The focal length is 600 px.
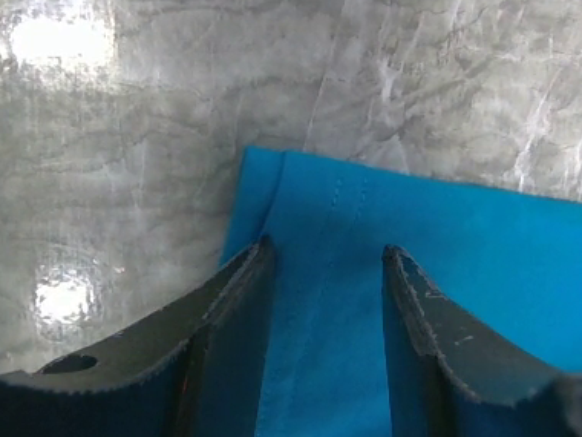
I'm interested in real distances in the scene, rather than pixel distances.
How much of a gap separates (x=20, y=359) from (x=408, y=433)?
10.6 centimetres

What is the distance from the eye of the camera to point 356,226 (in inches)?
6.20

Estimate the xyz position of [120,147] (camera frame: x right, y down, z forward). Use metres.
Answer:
(-0.040, -0.017, 0.145)

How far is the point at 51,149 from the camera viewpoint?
14.2cm

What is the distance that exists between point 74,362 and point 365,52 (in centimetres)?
10.1

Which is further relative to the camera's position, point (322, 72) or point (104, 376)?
point (322, 72)

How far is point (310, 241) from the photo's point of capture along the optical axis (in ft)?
0.515

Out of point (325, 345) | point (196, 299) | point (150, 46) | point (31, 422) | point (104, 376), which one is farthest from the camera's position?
point (325, 345)

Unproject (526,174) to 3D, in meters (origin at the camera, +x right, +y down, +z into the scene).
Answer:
(0.067, -0.013, 0.165)

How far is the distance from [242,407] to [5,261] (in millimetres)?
71

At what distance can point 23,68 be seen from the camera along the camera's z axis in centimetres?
13.6

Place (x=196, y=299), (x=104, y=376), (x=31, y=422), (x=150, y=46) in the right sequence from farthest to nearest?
1. (x=150, y=46)
2. (x=196, y=299)
3. (x=104, y=376)
4. (x=31, y=422)

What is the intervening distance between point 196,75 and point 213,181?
0.026m

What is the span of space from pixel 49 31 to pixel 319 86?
62 millimetres

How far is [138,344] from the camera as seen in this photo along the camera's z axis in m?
0.087

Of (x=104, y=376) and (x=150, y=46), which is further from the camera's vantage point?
(x=150, y=46)

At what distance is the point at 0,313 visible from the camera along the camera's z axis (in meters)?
0.151

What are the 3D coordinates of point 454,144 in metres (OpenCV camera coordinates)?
(0.044, -0.020, 0.159)

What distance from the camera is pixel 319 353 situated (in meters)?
0.167

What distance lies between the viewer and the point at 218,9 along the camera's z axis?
0.139 meters

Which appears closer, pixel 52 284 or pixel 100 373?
pixel 100 373

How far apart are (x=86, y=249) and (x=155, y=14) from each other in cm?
5.8

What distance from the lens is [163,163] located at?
0.147 metres
